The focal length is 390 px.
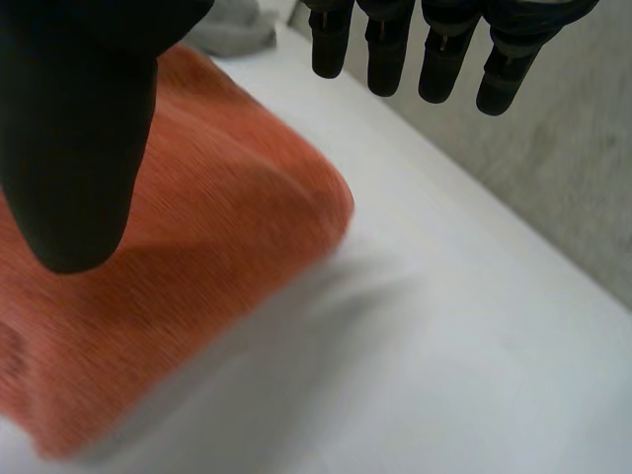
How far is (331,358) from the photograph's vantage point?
20.0cm

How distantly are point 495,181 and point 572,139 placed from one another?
0.383ft

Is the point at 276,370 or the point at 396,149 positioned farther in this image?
the point at 396,149

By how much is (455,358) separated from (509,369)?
0.050 meters

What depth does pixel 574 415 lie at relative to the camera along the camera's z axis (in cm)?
26.3

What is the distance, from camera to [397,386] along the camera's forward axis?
0.206 meters

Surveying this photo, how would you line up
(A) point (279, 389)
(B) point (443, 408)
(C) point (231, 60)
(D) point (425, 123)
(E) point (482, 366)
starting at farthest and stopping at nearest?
(D) point (425, 123), (C) point (231, 60), (E) point (482, 366), (B) point (443, 408), (A) point (279, 389)

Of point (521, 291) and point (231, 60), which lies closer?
point (521, 291)

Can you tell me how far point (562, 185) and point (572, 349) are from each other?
0.308 meters

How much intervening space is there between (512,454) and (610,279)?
442mm

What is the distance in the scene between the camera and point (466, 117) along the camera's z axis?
638 mm

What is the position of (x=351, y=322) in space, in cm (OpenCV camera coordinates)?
(2.2, 5.2, 22.7)

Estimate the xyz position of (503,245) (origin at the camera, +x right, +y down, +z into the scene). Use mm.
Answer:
(223, 14, 453)

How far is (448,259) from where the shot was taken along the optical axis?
1.143ft

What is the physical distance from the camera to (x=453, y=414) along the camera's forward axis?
0.211m

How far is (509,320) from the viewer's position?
319mm

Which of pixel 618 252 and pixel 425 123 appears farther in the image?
pixel 425 123

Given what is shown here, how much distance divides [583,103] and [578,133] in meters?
0.041

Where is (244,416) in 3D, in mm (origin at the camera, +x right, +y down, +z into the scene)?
(-28, 75, 158)

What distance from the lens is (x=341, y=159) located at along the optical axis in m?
0.402

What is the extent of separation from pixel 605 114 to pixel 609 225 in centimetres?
14.9

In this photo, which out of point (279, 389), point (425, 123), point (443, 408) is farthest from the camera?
point (425, 123)

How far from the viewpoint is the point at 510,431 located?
0.221m
